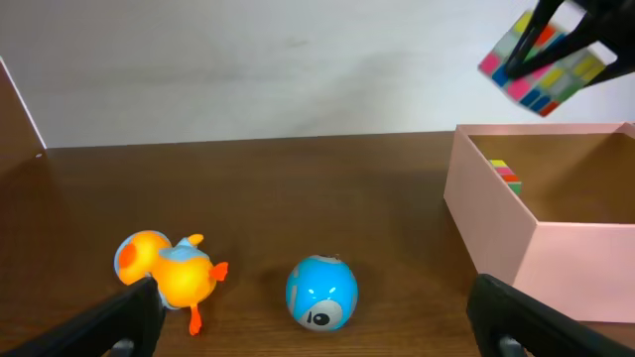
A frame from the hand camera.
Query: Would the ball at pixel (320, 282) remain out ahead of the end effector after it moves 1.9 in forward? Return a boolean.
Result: True
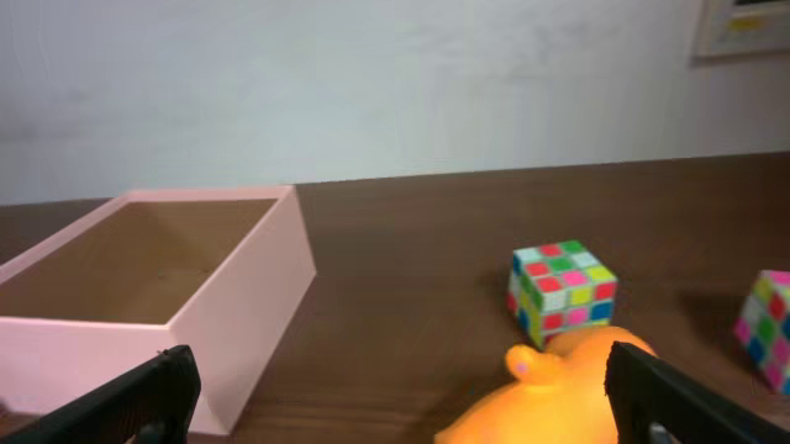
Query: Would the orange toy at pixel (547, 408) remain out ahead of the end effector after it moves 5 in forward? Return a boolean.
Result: False
